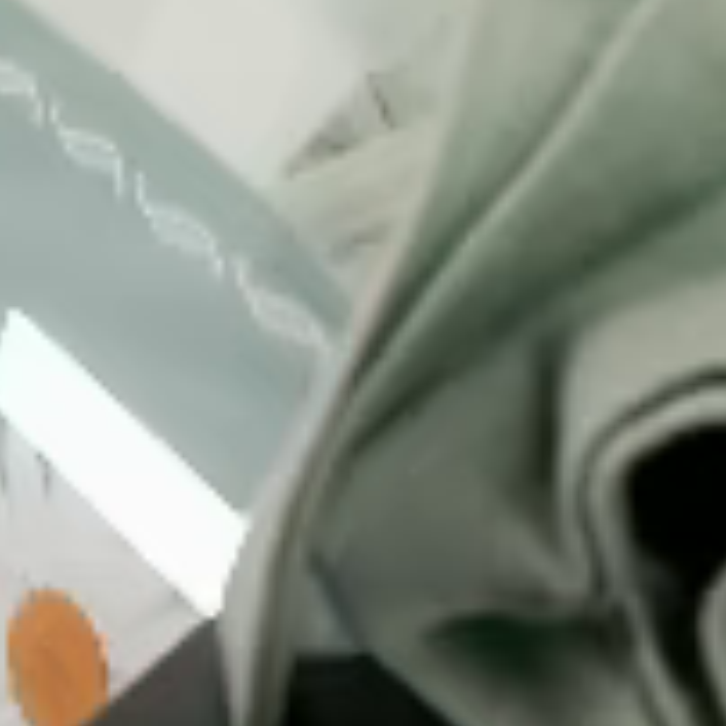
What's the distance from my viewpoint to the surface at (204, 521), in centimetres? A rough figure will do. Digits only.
37
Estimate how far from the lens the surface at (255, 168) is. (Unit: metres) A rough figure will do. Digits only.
0.35
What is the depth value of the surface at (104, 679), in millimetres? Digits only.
401
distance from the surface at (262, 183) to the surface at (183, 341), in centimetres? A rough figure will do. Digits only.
4
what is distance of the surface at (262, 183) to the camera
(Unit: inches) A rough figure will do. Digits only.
14
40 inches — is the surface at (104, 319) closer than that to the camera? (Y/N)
Y
